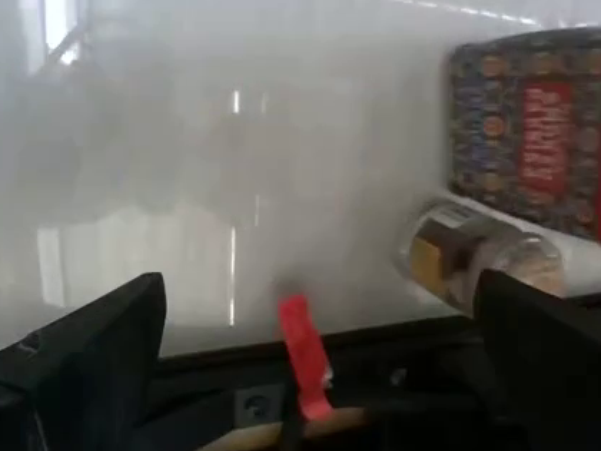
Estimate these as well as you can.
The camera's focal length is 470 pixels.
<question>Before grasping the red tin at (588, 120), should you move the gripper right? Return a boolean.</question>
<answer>True</answer>
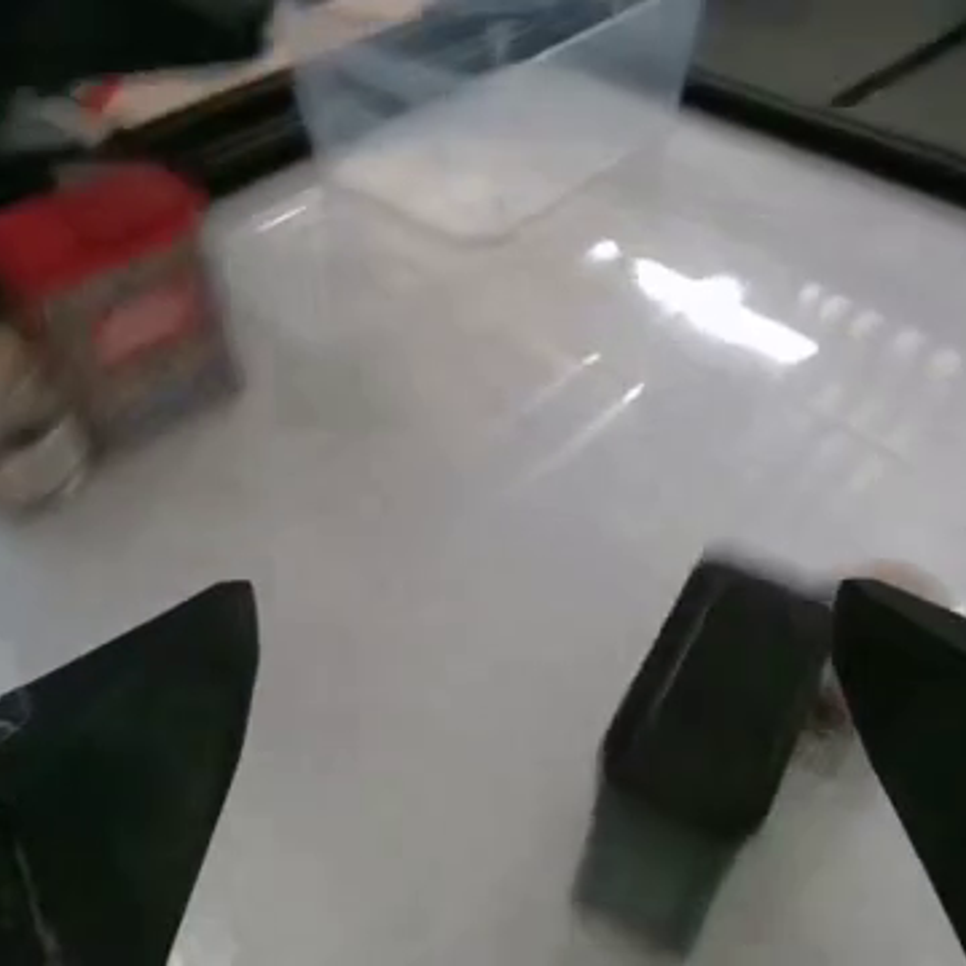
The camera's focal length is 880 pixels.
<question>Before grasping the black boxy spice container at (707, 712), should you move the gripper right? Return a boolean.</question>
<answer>True</answer>
